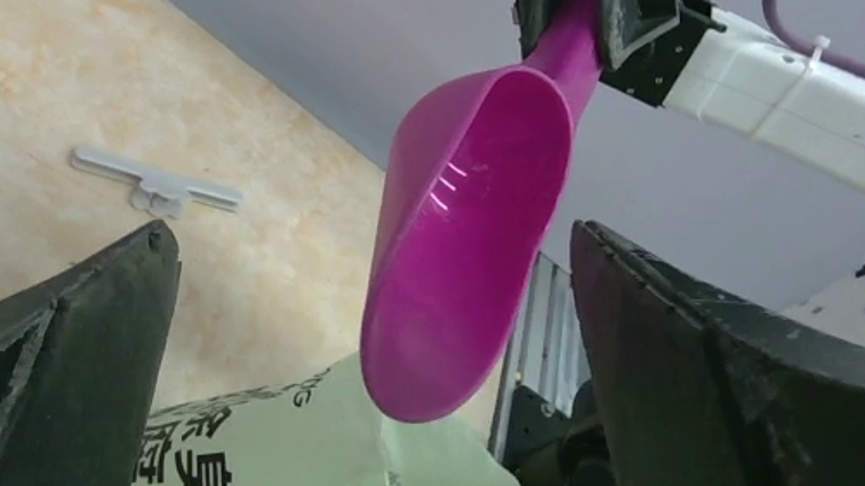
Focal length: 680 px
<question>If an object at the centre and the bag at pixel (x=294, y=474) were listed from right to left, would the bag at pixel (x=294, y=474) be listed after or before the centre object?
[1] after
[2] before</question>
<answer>1</answer>
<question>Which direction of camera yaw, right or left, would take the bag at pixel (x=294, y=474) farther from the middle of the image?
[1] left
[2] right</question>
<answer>2</answer>
